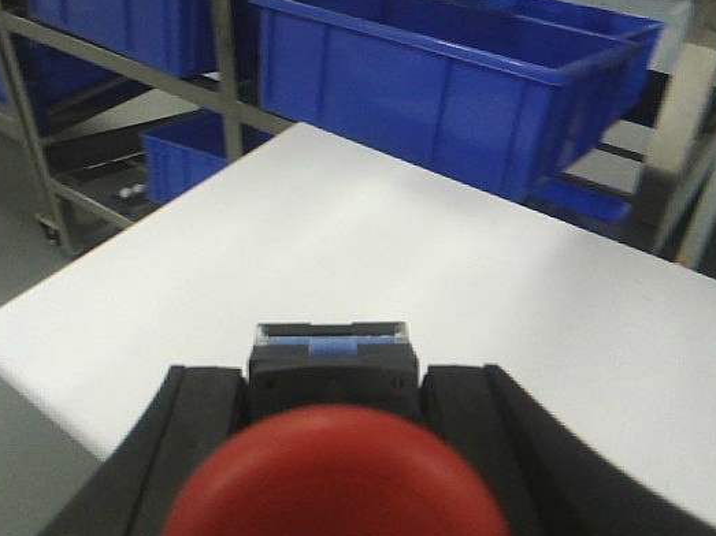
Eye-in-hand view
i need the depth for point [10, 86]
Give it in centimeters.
About 150.0 cm
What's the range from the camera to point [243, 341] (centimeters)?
About 59.7 cm
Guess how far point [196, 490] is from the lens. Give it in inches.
About 2.8 in
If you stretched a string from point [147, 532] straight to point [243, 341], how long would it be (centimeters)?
About 52.6 cm
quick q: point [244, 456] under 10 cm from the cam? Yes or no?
Yes
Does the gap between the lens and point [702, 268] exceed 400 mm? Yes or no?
Yes
